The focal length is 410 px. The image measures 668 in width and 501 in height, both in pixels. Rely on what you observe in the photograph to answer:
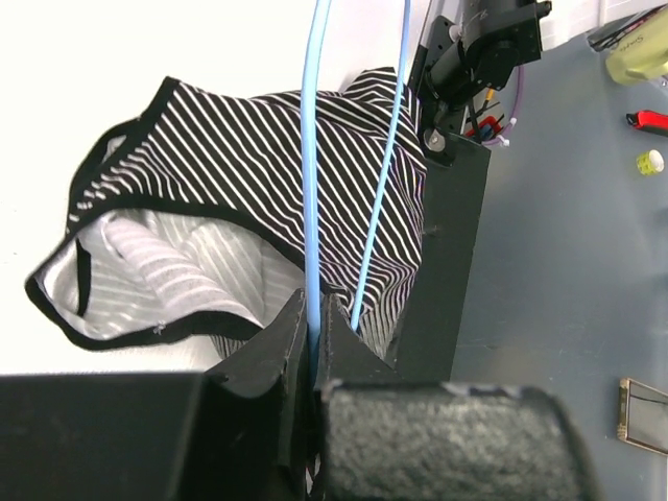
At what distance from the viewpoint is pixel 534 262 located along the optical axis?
0.514m

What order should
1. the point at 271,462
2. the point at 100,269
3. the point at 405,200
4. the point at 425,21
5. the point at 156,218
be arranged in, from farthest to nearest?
the point at 425,21, the point at 405,200, the point at 156,218, the point at 100,269, the point at 271,462

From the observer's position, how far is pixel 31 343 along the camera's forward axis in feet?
0.974

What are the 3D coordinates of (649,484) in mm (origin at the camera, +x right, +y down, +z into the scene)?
(406, 293, 520)

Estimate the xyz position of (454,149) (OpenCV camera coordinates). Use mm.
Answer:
(146, -125, 486)

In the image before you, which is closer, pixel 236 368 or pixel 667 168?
pixel 236 368

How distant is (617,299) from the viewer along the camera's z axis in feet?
1.853

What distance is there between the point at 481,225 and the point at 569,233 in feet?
0.507

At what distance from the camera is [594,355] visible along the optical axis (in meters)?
0.525

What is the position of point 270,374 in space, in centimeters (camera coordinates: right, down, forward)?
(-1.1, 2.2, 7.6)

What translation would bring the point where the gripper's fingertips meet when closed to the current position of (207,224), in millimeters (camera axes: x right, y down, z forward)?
(-99, -42, 194)

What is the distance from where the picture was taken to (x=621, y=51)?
24.67 inches

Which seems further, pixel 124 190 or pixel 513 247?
pixel 513 247

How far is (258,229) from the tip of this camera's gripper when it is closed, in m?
0.207

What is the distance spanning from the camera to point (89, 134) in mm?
339

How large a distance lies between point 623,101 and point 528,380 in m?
0.503

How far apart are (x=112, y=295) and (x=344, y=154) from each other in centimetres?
22.2

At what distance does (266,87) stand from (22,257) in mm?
262

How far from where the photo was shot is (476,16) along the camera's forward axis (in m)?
0.387

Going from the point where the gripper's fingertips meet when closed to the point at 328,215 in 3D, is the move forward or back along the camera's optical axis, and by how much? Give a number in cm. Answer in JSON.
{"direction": "forward", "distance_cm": 21.1}

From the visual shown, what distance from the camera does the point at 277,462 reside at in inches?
2.42

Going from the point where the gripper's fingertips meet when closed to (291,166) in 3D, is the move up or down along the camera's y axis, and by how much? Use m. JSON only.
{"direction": "up", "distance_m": 0.095}

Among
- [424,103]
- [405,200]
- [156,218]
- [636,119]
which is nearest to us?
[156,218]

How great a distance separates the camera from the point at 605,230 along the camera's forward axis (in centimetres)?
58.3

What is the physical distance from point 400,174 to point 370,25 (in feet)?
0.723

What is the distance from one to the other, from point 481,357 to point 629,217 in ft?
1.199

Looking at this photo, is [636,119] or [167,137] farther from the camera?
[636,119]
